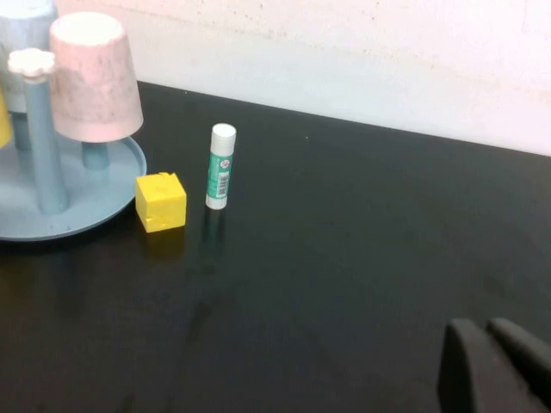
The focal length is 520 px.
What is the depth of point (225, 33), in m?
0.51
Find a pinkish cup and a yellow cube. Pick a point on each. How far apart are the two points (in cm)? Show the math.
Pinkish cup: pixel (96, 107), depth ≈ 35.5 cm
Yellow cube: pixel (161, 198), depth ≈ 36.8 cm
Offset in the image plane ≈ 7.4 cm
Depth offset = 36.8 − 35.5 = 1.3 cm
Total distance = √(offset in the image plane² + depth offset²) = √(7.4² + 1.3²) = 7.5 cm
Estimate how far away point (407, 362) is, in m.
0.34
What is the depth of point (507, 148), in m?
0.56
